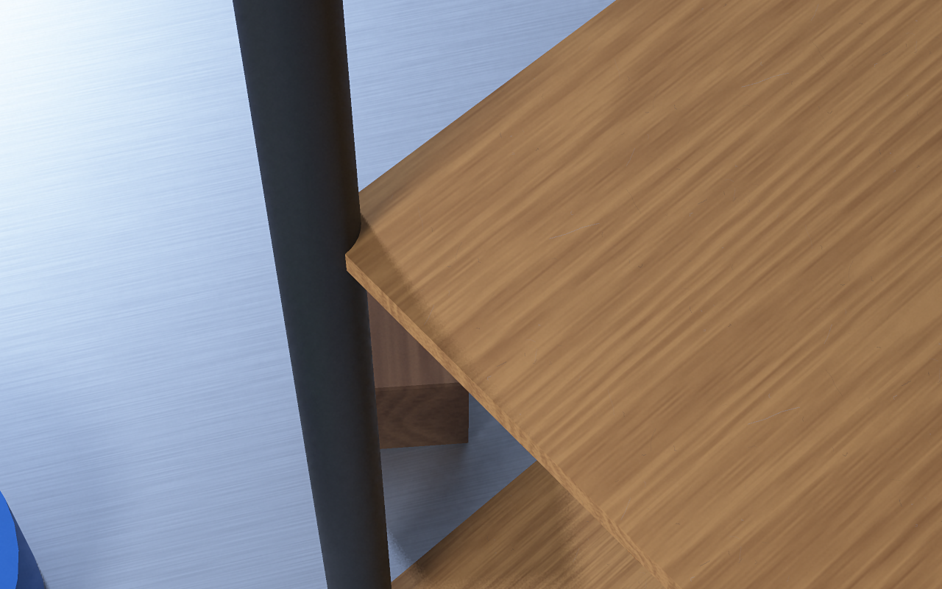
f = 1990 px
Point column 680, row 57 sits 45.4 centimeters from the camera.
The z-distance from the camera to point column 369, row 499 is 54.5 centimeters.
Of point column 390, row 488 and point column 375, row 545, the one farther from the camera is point column 390, row 488.
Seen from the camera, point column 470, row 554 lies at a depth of 64.9 centimeters.
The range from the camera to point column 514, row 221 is 43.3 centimeters.
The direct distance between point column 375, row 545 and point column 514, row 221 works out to 17.2 centimeters.
